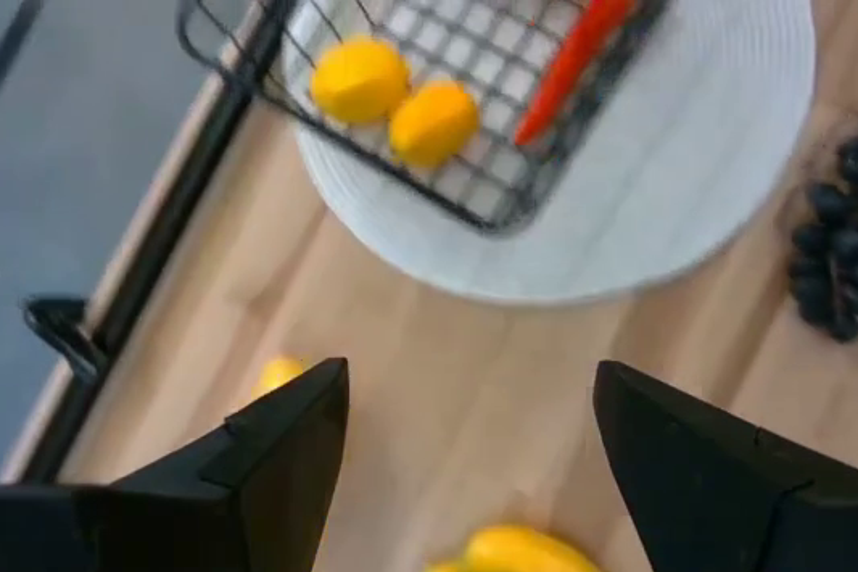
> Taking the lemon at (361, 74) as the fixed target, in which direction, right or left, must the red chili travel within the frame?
Left
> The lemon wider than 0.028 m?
Yes
